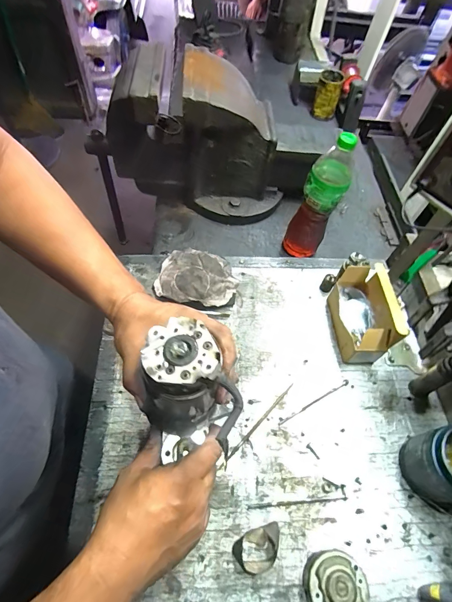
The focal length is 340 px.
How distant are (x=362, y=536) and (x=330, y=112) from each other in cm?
107.0

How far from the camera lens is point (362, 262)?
24.27 inches

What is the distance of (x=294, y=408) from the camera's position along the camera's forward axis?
54.7 cm

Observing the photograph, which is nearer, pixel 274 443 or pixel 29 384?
pixel 29 384

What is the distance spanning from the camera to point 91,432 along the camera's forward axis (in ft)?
1.657

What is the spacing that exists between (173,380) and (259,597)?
1.140 ft

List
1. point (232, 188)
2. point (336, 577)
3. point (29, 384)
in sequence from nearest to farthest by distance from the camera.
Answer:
point (29, 384)
point (336, 577)
point (232, 188)

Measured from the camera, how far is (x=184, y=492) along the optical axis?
30.4cm

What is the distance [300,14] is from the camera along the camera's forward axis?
1021 mm

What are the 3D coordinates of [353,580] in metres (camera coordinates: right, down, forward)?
(0.155, 0.341, 0.408)

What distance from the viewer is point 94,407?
1.729 feet

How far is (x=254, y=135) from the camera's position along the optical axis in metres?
0.646

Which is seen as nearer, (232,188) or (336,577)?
(336,577)

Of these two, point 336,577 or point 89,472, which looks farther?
point 89,472

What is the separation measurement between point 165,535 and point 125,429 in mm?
245

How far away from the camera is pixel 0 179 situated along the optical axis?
349 millimetres

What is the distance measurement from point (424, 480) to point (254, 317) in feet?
1.155

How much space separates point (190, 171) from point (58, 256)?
0.441 m

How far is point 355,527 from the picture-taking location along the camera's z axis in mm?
466

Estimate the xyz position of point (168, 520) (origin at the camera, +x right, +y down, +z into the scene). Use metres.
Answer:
(-0.050, 0.192, 0.294)

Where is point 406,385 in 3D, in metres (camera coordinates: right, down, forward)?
(0.315, 0.148, 0.584)

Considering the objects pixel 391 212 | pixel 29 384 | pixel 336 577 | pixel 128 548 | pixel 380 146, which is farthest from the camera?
pixel 380 146

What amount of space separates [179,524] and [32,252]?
1.049 ft
